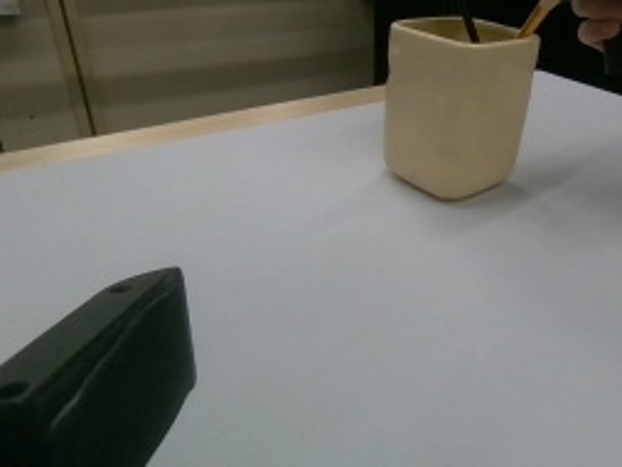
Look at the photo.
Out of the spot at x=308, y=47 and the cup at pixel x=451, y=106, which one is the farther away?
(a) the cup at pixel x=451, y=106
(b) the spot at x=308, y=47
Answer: (b)
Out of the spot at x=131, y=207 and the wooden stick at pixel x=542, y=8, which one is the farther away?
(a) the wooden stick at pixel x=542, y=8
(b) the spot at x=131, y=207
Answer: (b)
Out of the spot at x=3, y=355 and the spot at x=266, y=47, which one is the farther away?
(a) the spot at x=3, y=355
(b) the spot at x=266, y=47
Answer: (b)
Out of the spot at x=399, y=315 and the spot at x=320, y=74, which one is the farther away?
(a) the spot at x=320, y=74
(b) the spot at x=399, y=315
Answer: (a)
